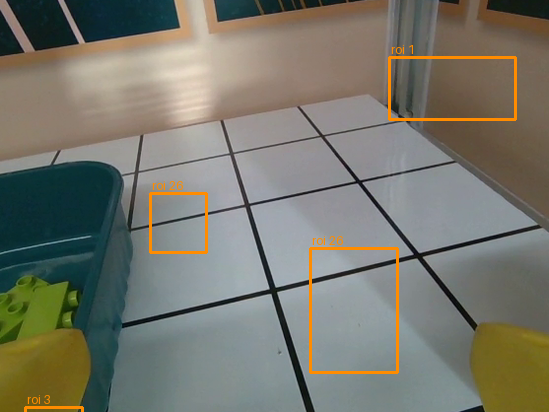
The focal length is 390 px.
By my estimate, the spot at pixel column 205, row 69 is 46.3 centimetres from the camera.
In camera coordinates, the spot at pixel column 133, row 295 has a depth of 25.7 centimetres.
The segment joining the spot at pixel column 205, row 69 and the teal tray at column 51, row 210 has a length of 25.8 centimetres.
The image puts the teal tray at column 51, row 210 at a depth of 28.5 centimetres.
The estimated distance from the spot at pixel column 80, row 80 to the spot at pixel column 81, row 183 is 22.4 centimetres.
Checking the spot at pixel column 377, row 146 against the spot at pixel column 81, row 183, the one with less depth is the spot at pixel column 81, row 183.
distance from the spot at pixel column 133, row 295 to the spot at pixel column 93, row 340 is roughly 8.7 centimetres
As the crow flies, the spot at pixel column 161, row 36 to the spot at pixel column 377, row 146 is 26.9 centimetres.
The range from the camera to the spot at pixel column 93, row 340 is 17.1 centimetres.
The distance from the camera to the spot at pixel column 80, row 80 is 43.8 centimetres.
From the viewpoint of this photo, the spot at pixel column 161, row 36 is 43.4 centimetres away.
